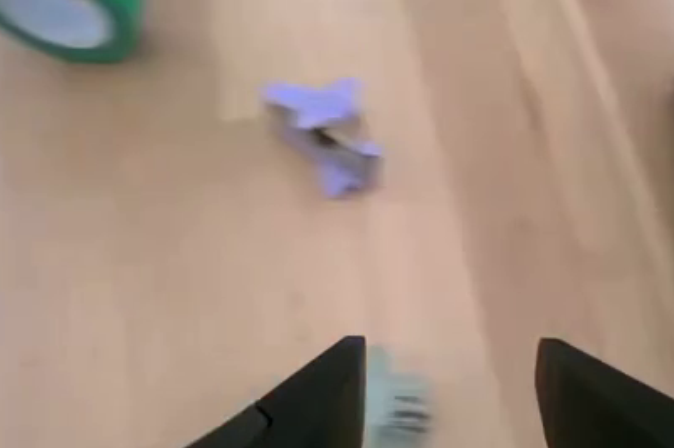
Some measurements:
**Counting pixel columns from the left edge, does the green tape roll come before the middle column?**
yes

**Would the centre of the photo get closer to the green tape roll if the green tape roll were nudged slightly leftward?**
no

